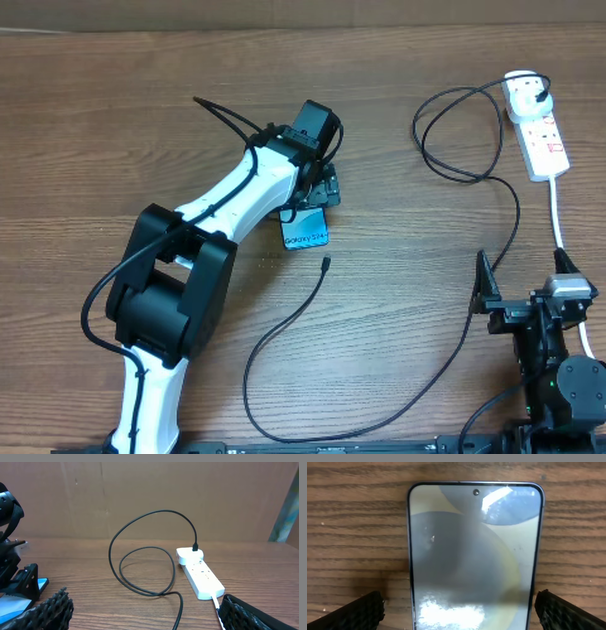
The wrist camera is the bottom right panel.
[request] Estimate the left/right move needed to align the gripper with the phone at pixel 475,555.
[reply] About 1.2 cm right, I think.
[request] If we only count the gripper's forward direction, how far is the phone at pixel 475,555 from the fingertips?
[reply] About 0.7 cm.
